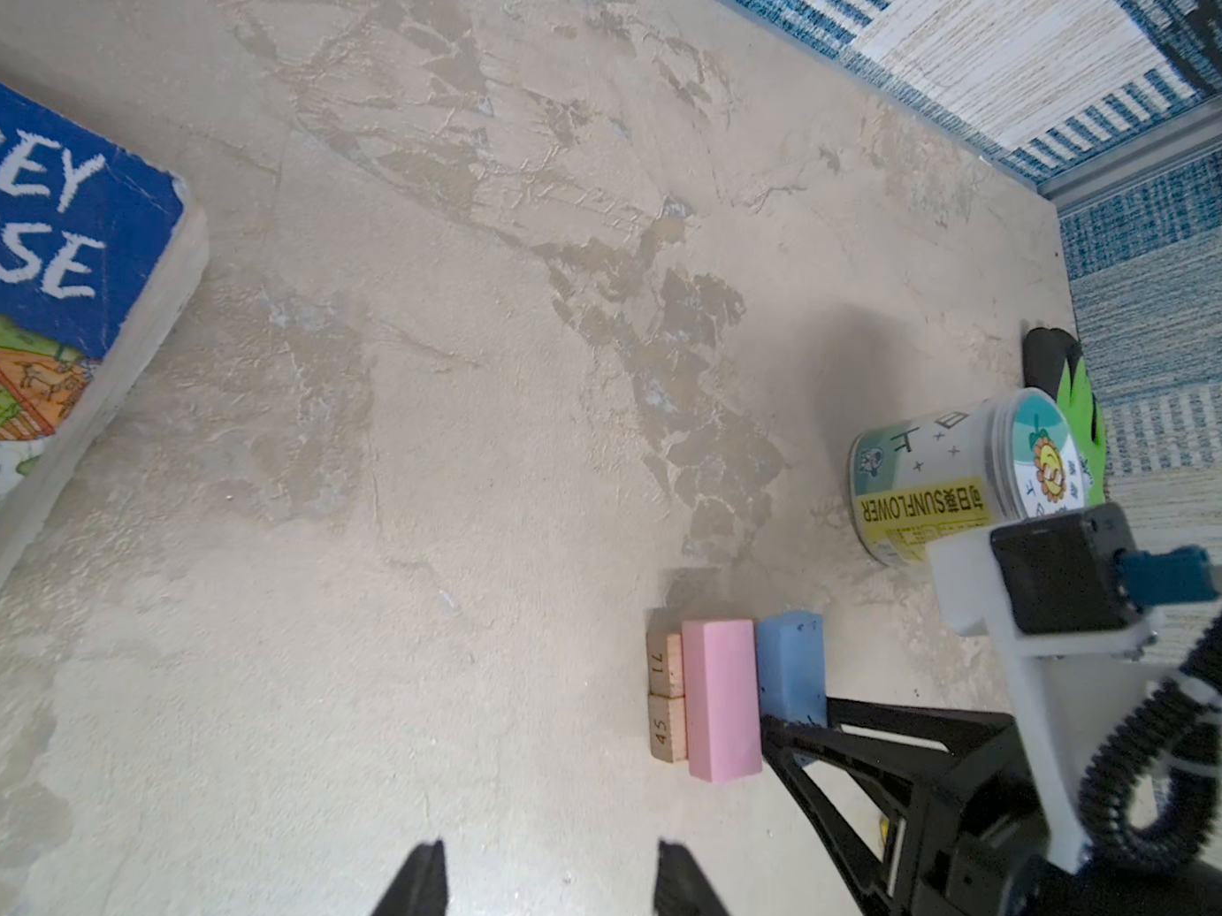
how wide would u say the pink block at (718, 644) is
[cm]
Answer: The pink block at (718, 644): about 3.1 cm.
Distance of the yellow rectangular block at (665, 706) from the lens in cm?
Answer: That's 25.6 cm.
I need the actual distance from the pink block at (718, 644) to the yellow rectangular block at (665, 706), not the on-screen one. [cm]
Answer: Close to 3.4 cm.
